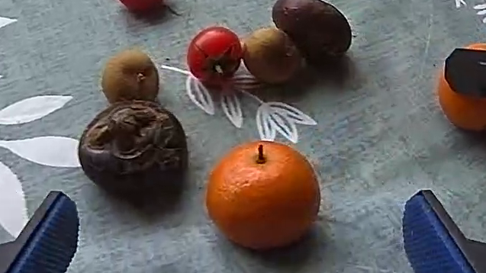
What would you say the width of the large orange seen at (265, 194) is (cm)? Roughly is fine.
4 cm
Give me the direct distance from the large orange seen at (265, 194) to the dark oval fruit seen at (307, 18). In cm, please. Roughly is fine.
9 cm
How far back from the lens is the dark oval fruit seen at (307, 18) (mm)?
213 mm
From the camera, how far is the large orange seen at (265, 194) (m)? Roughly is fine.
0.15 m
